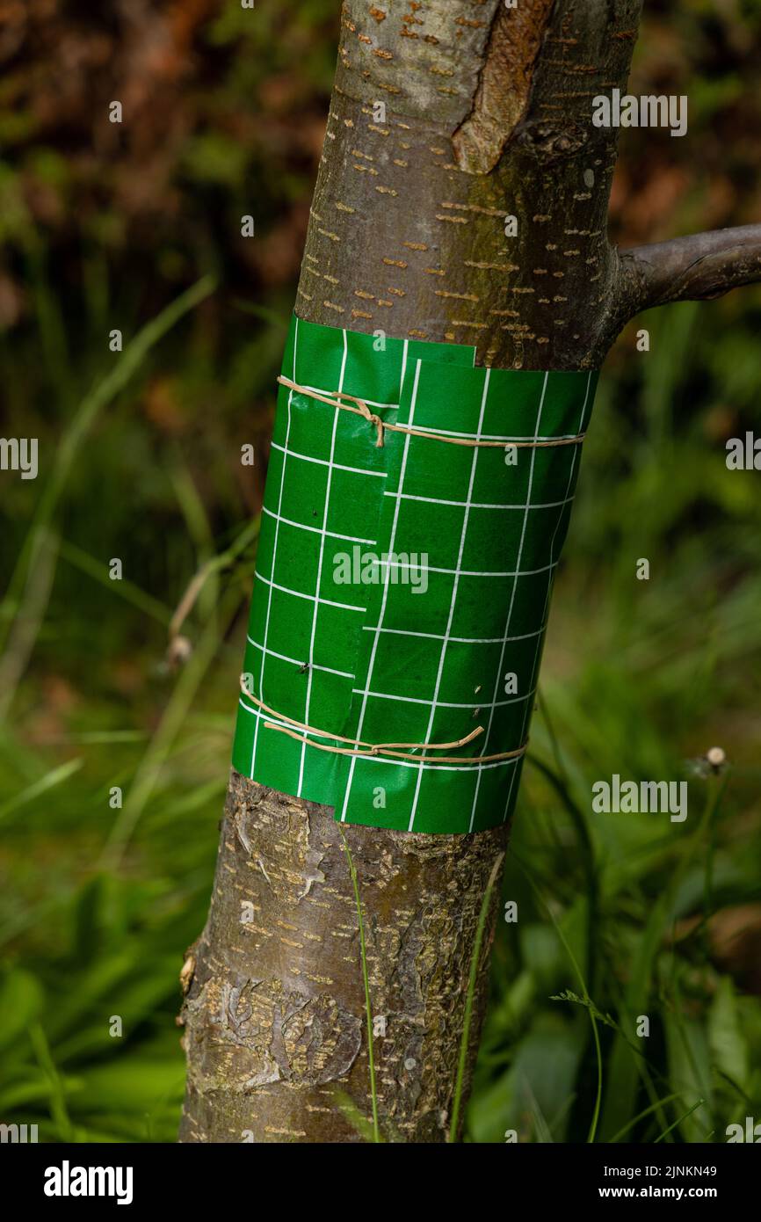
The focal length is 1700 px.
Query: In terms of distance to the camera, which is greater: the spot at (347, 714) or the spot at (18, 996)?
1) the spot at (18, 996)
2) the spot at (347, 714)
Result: 1
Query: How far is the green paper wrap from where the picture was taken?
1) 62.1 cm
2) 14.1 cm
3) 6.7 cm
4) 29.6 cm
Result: 1
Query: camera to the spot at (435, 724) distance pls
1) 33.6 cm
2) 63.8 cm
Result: 2
